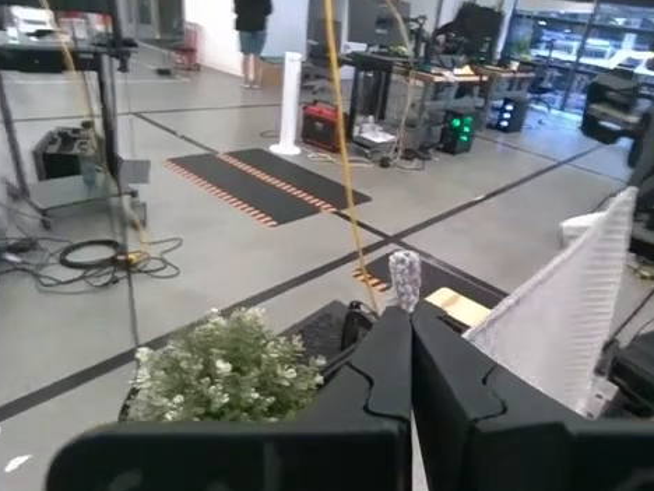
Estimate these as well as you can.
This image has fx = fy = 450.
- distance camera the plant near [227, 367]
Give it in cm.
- Measured from the camera, the plant near [227, 367] is 39.3 centimetres away.
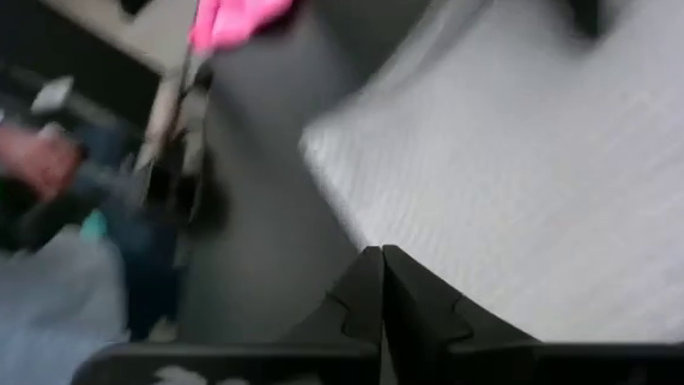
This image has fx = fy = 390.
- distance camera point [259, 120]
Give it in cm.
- Measured from the camera, point [259, 120] is 31.4 centimetres away.
